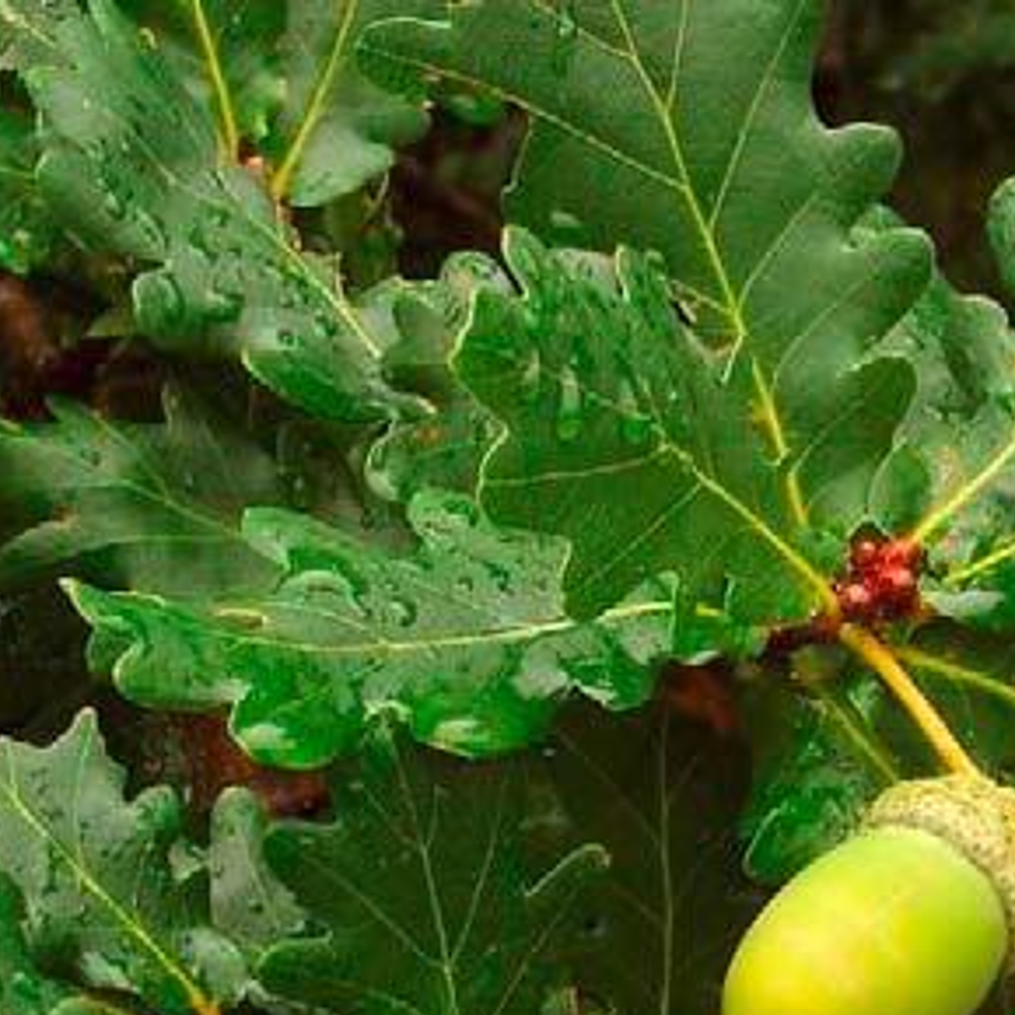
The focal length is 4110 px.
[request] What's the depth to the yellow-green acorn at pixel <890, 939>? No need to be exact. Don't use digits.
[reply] thirty-one centimetres
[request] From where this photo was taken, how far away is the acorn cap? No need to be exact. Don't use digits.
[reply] thirty-three centimetres
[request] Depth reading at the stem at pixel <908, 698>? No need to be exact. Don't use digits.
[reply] thirty-four centimetres
